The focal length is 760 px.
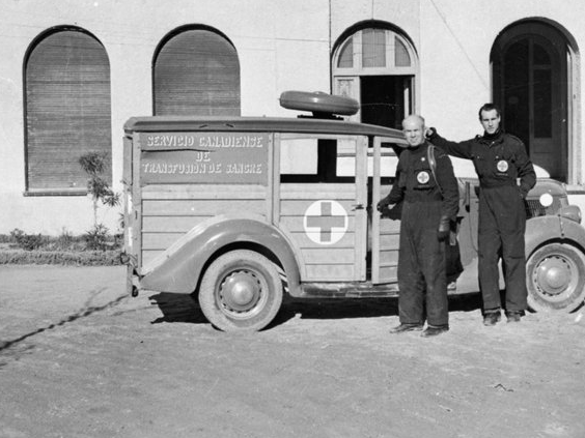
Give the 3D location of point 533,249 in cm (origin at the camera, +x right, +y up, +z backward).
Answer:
(239, -30, -743)

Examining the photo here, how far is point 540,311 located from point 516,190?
4.37ft

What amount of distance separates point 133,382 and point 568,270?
4485mm

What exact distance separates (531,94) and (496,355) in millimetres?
9871

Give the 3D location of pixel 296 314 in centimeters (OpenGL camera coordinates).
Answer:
(4, -100, -799)

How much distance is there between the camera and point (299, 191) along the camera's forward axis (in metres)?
7.14

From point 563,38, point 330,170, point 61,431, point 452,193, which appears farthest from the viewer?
point 563,38

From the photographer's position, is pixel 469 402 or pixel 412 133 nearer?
pixel 469 402

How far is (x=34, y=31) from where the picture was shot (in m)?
13.4

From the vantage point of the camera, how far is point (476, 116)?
12947mm

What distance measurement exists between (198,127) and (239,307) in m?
1.70

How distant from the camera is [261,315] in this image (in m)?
7.08

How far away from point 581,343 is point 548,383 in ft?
4.22

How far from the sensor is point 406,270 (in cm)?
684

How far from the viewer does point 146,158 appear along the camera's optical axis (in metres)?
7.07

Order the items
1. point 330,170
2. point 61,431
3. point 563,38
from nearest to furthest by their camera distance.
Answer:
point 61,431 < point 330,170 < point 563,38

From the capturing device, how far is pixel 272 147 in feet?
23.3

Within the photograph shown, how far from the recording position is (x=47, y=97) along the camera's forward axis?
13.7 metres

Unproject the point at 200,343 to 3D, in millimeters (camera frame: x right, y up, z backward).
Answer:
(-800, -1086, -6688)

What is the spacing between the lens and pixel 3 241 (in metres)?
13.3

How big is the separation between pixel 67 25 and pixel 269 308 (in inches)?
332

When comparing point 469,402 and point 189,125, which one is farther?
point 189,125

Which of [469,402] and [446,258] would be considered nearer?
[469,402]
